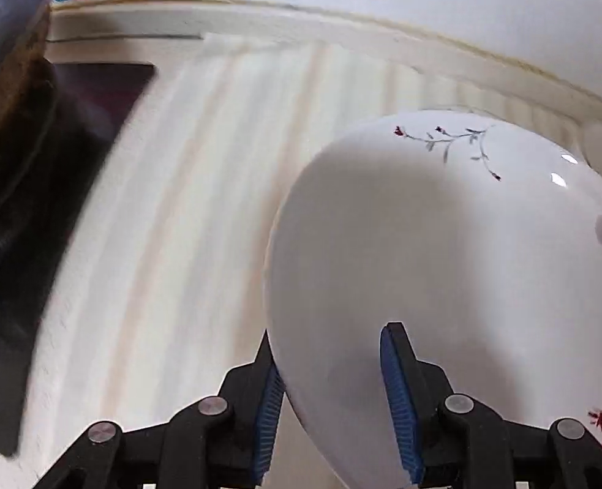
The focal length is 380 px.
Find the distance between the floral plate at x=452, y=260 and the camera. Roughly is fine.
approx. 15 cm

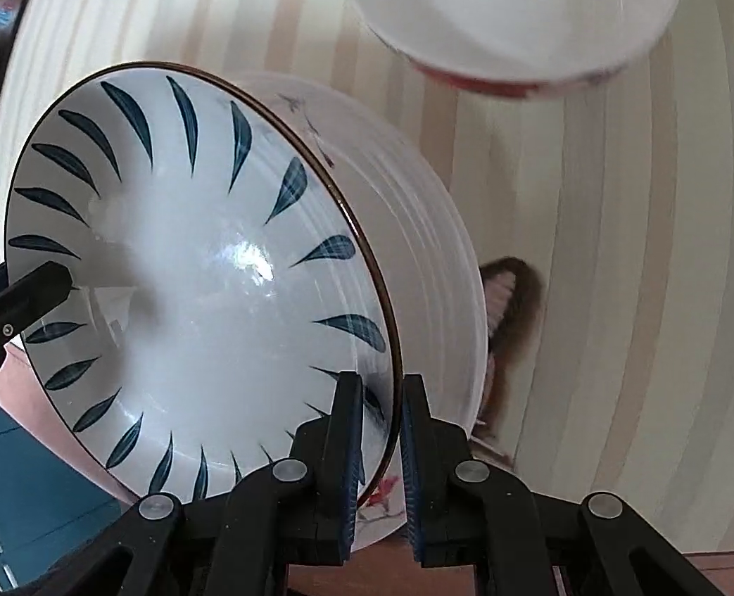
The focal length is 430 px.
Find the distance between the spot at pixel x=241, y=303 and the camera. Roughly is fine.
approx. 14 cm

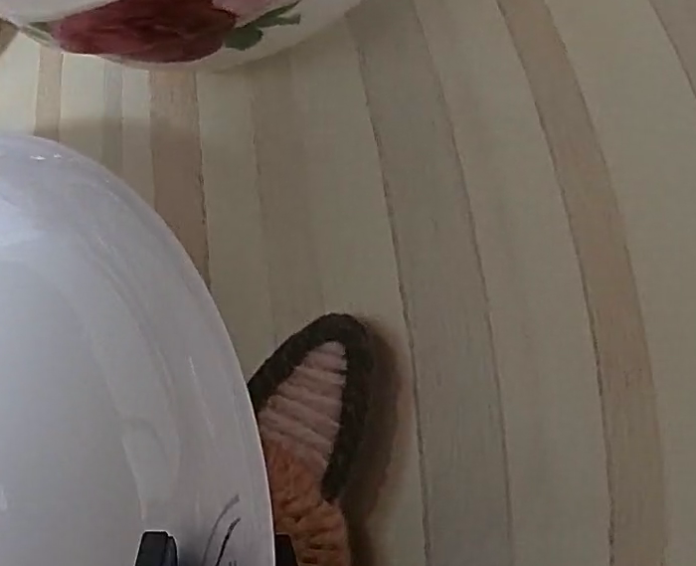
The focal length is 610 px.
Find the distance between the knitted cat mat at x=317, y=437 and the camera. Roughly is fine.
approx. 12 cm

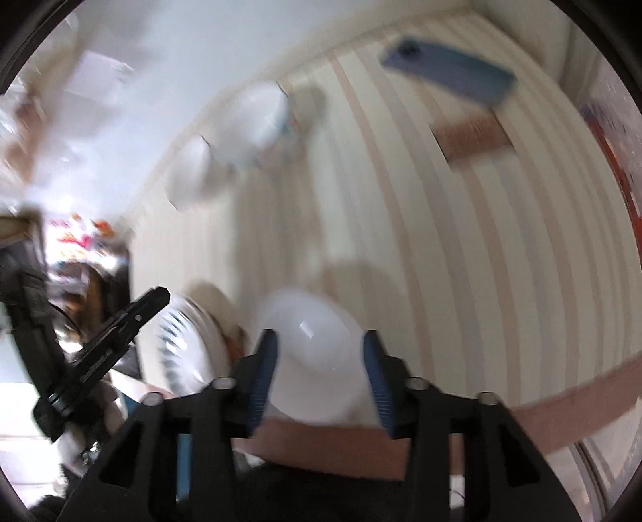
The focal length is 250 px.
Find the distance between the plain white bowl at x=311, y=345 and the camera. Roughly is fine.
approx. 25 cm

